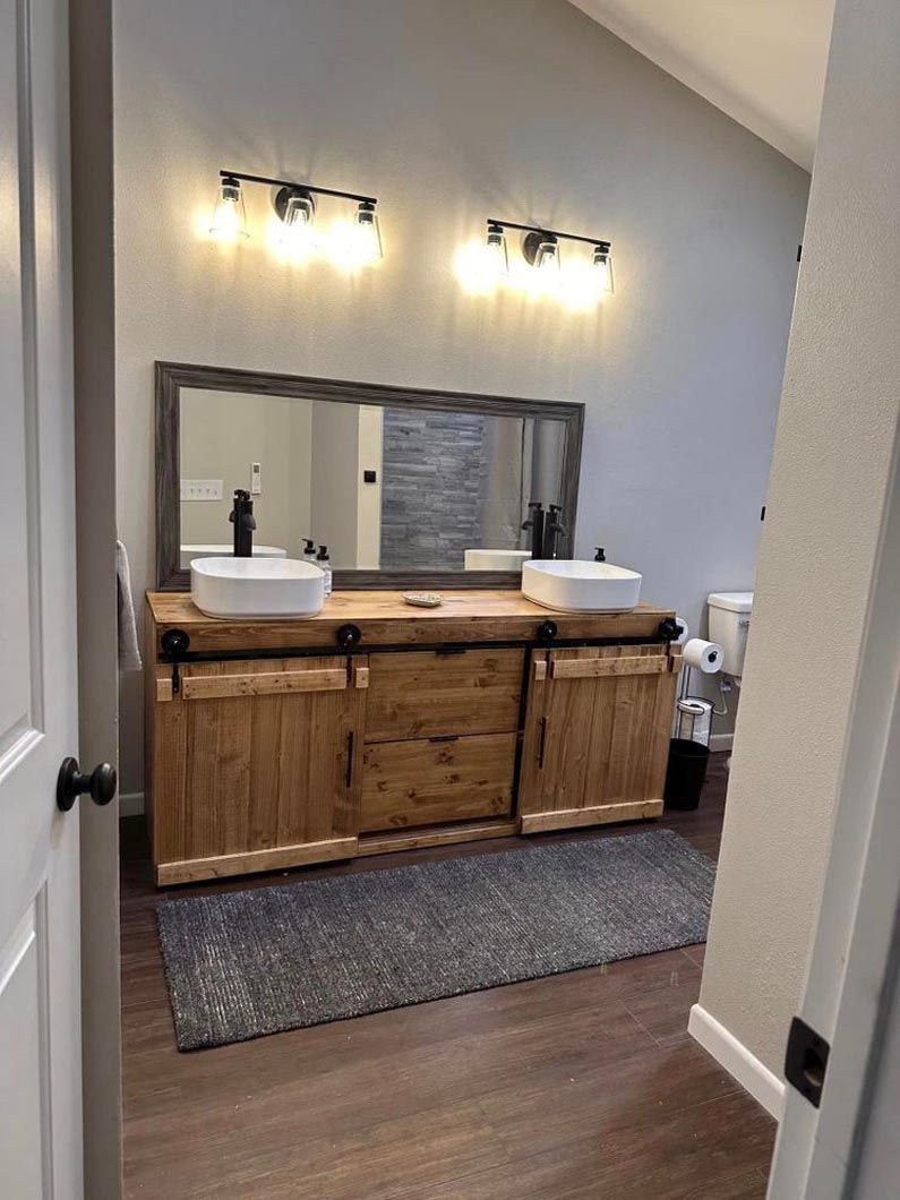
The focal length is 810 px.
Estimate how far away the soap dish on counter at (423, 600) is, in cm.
300.2
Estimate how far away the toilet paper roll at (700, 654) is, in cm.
368.6
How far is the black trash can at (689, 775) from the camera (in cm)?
342.8
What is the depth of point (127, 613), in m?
1.68
